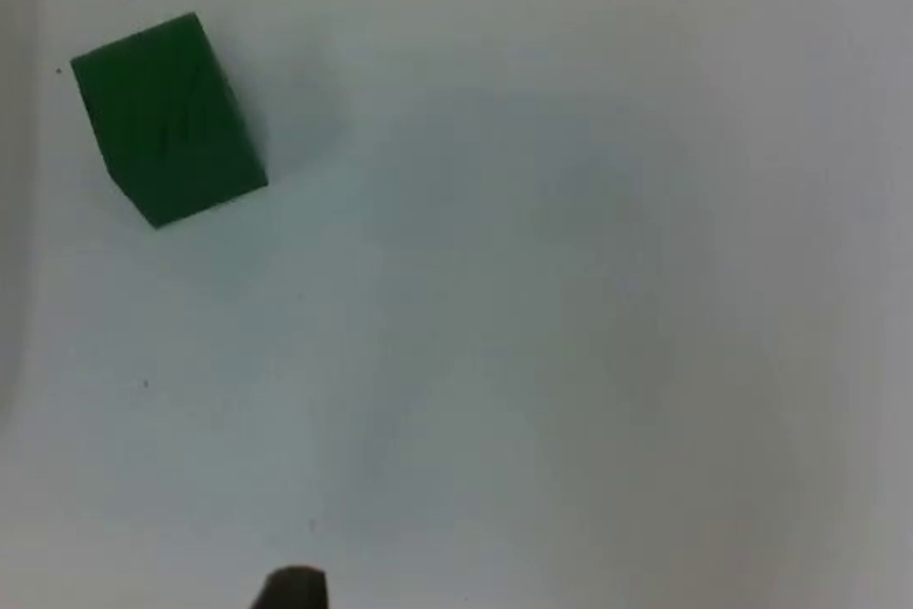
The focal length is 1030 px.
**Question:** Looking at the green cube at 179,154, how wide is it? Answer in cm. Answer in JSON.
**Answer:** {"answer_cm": 5.0}

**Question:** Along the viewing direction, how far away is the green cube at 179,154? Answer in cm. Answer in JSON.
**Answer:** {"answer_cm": 36.2}

